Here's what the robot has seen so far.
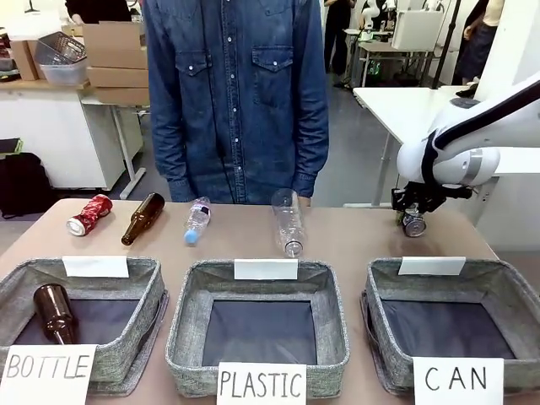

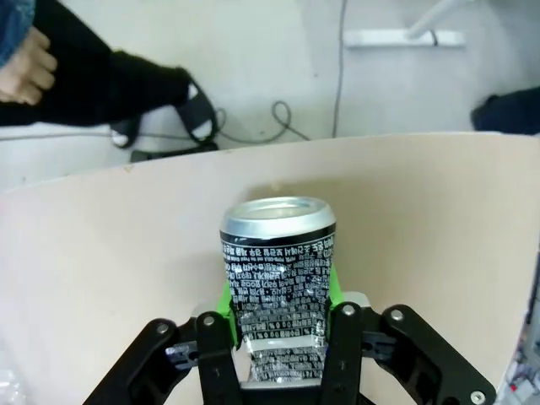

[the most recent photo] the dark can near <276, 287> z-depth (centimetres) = 11.5
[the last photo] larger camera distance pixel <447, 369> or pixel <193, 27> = pixel <193, 27>
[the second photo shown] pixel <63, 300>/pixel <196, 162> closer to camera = pixel <196, 162>
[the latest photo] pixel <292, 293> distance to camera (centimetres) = 11.5
